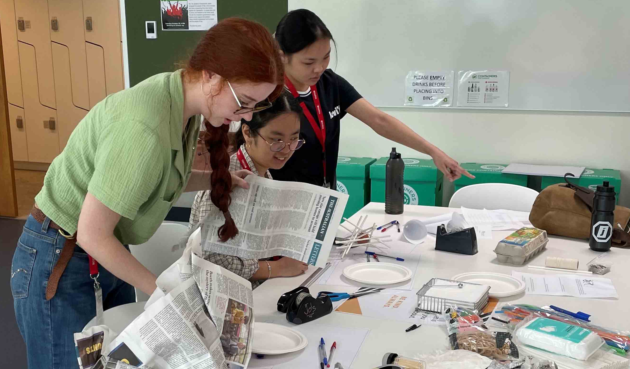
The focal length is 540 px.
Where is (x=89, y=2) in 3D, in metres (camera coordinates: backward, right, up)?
(-6.67, -2.81, 2.27)

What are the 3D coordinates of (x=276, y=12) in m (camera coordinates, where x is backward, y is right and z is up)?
(-4.20, -0.30, 1.35)

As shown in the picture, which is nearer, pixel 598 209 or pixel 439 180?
pixel 598 209

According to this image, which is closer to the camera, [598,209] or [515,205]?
[598,209]

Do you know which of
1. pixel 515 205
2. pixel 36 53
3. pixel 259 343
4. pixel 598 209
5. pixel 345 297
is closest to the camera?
pixel 259 343

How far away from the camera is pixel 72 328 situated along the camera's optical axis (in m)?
1.35

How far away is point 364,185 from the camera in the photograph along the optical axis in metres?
3.81

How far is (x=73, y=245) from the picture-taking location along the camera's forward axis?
1.31 meters

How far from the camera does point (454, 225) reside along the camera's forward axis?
1.98m

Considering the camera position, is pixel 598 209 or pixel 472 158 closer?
pixel 598 209

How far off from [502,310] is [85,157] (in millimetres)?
1074

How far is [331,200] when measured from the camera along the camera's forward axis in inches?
60.8

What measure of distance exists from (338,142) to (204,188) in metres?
1.30

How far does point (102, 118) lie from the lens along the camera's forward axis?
44.7 inches

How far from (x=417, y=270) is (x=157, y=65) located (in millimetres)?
3545

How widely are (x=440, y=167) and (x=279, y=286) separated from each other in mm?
1048

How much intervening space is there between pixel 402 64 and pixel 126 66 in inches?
93.1

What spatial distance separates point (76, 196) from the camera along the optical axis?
124 centimetres

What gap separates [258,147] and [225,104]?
2.15 feet

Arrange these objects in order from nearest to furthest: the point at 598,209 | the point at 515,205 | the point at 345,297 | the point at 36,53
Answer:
the point at 345,297 → the point at 598,209 → the point at 515,205 → the point at 36,53

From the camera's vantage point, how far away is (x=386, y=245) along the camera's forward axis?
198 cm

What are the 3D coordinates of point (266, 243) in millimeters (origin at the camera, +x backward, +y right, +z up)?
(-1534, -140, -170)

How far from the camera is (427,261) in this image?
1.80 m
